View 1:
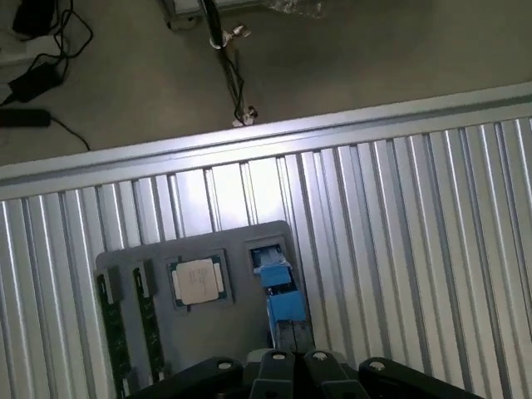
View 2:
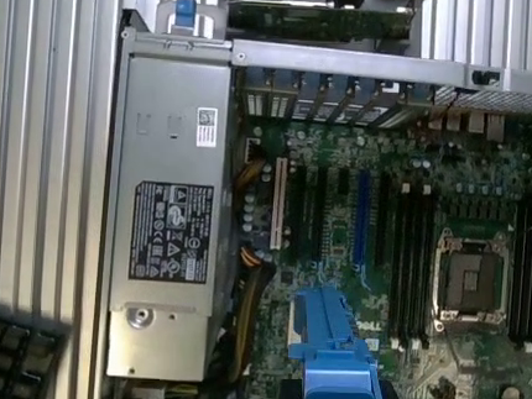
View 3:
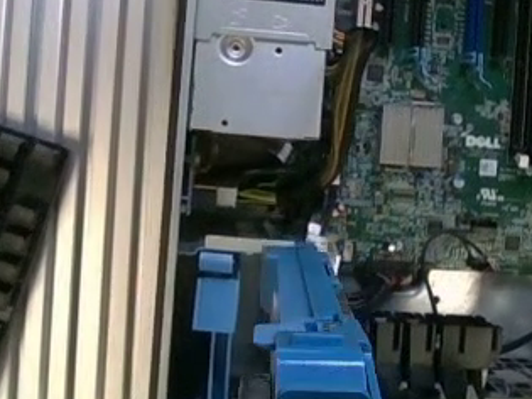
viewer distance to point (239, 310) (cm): 36.2
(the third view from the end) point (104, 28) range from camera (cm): 121.0
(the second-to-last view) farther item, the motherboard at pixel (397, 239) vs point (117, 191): motherboard at pixel (397, 239)
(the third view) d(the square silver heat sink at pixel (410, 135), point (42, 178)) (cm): 25.3
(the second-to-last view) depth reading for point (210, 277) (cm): 31.9
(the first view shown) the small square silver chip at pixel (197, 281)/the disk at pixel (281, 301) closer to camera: disk
